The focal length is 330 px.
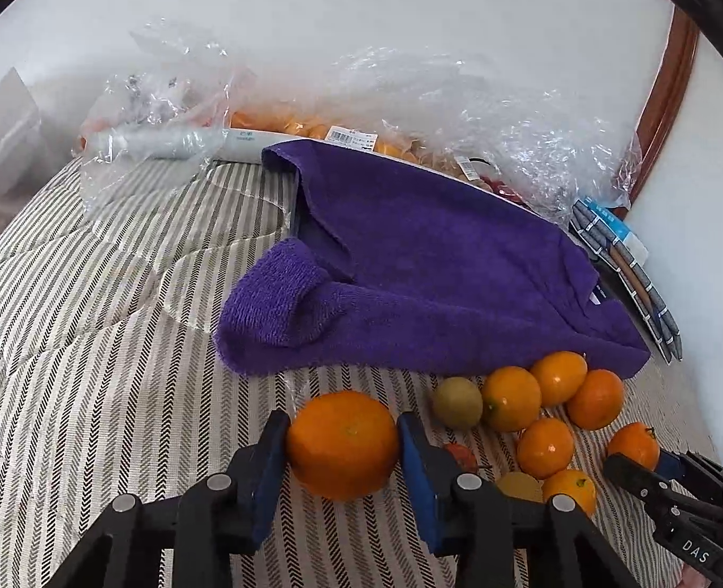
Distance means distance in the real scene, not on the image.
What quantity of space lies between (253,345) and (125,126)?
0.228 meters

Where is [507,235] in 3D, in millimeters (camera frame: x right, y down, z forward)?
(159, -68, 329)

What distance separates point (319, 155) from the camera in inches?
10.69

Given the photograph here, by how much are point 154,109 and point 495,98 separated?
430 mm

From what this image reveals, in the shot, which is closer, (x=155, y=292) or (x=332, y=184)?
(x=155, y=292)

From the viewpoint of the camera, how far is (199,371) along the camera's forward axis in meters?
0.126

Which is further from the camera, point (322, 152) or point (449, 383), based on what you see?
point (322, 152)

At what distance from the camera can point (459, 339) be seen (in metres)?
0.153

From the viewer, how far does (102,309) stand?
5.09 inches

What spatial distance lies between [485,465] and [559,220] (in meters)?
0.372

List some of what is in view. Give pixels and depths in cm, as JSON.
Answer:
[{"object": "large orange", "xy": [343, 444], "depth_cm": 9.5}]

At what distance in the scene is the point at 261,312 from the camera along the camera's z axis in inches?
4.89

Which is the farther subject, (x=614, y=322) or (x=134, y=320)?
(x=614, y=322)

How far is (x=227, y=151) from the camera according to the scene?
275 mm

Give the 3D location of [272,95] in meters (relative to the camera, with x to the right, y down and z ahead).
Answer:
(-0.109, -0.263, 0.357)

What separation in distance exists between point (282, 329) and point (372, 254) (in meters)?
0.109

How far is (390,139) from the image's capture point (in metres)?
0.371

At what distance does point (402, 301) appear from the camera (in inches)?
5.58
